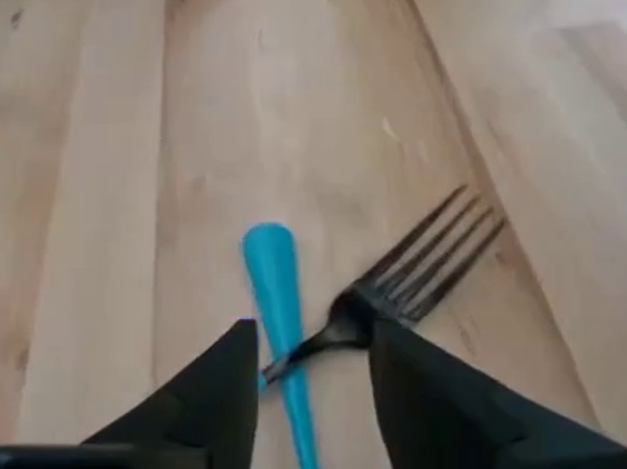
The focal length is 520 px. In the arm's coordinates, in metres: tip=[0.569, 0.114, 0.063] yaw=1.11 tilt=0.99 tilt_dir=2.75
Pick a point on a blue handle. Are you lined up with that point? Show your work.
Blue handle: at (278, 303)
Where the gripper would land, going straight down: (326, 429)
Error right in the image: about -0.015 m
Error up in the image: about 0.043 m
Image right, in the arm's axes = (cos(yaw), sin(yaw)) = (cos(1.11), sin(1.11)) = (0.445, 0.896)
Image up, in the arm's axes = (-sin(yaw), cos(yaw)) = (-0.896, 0.445)
Move = error right * image right + error up * image up = -0.015 * (0.445, 0.896) + 0.043 * (-0.896, 0.445) = (-0.045, 0.006) m
Goal = tip + move = (0.569, 0.114) + (-0.045, 0.006) = (0.524, 0.120) m
Length of the move = sqrt((-0.045)^2 + 0.006^2) = 0.045 m
Lined up (within 0.02 m)? 0.045 >= 0.02, so no
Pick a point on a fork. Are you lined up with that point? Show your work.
Fork: at (418, 262)
Where the gripper would land, going straight down: (326, 429)
Error right in the image: about 0.037 m
Error up in the image: about 0.060 m
Image right, in the arm's axes = (cos(yaw), sin(yaw)) = (cos(1.11), sin(1.11)) = (0.445, 0.896)
Image up, in the arm's axes = (-sin(yaw), cos(yaw)) = (-0.896, 0.445)
Move = error right * image right + error up * image up = 0.037 * (0.445, 0.896) + 0.060 * (-0.896, 0.445) = (-0.037, 0.060) m
Goal = tip + move = (0.569, 0.114) + (-0.037, 0.060) = (0.532, 0.174) m
Length of the move = sqrt((-0.037)^2 + 0.060^2) = 0.070 m
Lined up (within 0.02 m)? 0.070 >= 0.02, so no
